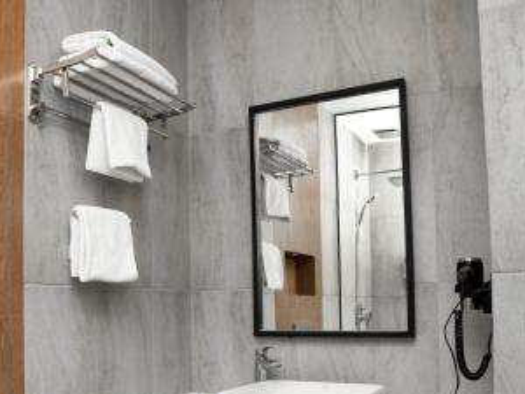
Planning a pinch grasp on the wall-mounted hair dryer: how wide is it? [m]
0.10
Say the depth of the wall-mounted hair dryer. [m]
2.02
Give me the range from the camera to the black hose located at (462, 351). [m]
2.11
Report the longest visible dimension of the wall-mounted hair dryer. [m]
0.33
